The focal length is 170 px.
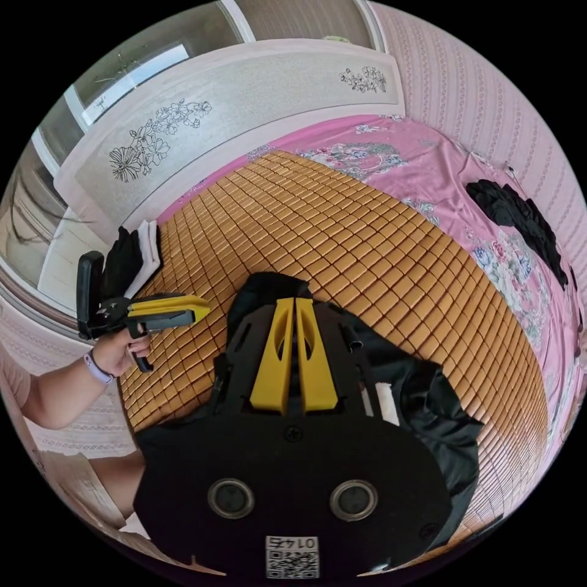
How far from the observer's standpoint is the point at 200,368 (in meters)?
0.272

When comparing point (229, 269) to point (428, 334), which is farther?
point (229, 269)

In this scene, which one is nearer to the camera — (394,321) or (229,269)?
(394,321)

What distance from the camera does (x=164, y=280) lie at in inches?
15.33

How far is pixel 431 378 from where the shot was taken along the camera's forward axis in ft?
0.552

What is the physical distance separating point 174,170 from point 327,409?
2.768 ft

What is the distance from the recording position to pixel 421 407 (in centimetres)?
16.1

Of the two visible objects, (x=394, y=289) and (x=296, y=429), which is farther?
(x=394, y=289)

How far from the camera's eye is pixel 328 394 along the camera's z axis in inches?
2.39

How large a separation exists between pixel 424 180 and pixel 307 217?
0.402 metres

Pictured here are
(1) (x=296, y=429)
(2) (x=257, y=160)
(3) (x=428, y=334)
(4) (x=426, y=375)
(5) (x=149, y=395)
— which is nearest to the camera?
(1) (x=296, y=429)

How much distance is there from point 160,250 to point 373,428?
2.131 feet

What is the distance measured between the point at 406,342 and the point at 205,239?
0.497 metres

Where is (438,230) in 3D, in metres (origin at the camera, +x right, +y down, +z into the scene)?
(0.318, -0.151, 0.275)

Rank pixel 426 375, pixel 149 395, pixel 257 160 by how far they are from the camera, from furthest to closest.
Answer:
pixel 257 160 > pixel 149 395 > pixel 426 375

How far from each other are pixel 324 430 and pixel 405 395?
0.212 metres

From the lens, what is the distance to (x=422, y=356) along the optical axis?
20.5cm

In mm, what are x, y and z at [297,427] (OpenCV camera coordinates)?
(2, 41, 46)

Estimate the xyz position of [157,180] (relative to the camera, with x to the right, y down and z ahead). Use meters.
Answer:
(-0.537, -0.475, 0.457)

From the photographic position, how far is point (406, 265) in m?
0.264

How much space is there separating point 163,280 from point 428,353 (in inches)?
23.83

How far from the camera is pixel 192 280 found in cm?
36.0

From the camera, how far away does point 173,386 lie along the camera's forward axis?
0.268 metres
